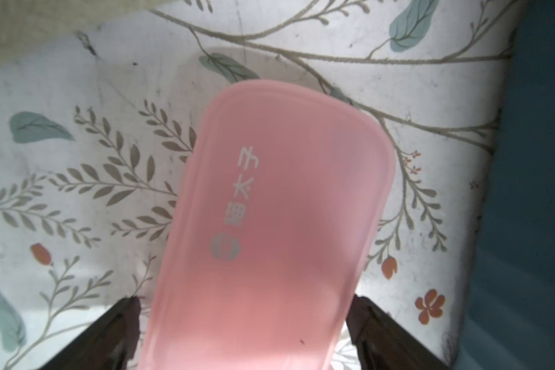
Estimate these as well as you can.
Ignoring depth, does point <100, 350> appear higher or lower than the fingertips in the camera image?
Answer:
lower
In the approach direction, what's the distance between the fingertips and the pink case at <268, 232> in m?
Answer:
0.006
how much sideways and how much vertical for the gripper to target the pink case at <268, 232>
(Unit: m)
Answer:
0.007 right, 0.032 up
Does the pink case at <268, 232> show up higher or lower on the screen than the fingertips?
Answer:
higher
